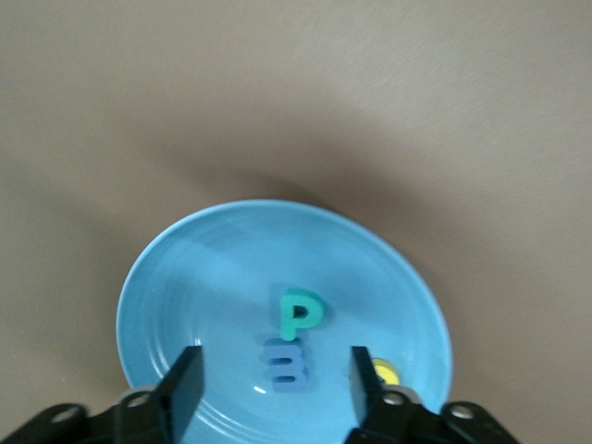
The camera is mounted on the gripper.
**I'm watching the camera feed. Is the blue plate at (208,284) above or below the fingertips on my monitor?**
above

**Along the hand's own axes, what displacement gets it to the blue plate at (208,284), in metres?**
left 0.045 metres, up 0.021 metres, forward 0.058 metres

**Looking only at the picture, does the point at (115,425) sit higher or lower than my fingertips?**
lower

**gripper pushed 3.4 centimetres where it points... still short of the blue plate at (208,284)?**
yes

